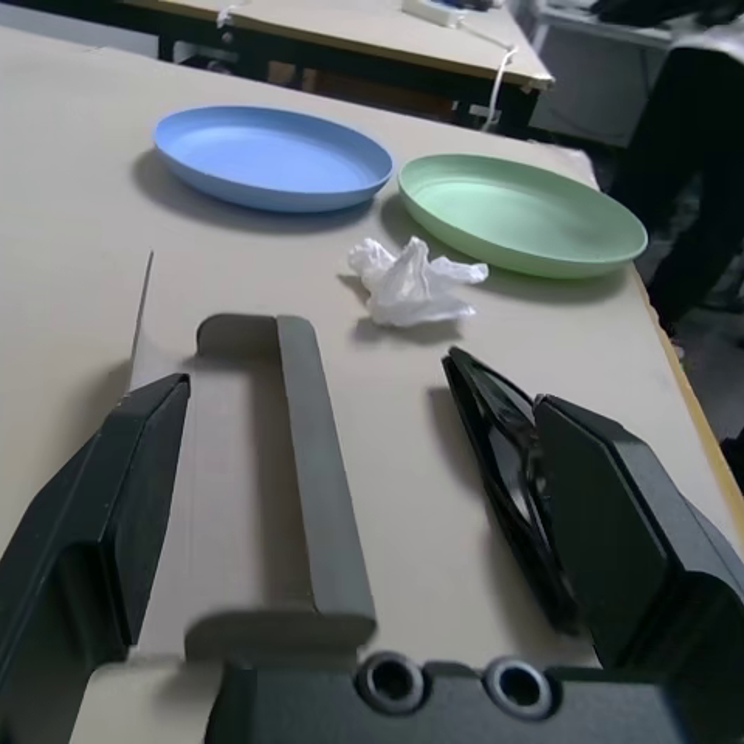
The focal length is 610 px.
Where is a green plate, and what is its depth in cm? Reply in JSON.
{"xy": [521, 217], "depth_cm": 51.0}
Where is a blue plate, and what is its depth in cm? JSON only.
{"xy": [250, 155], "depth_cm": 50.6}
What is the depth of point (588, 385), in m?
0.34
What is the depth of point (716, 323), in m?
1.78
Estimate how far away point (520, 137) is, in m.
1.02
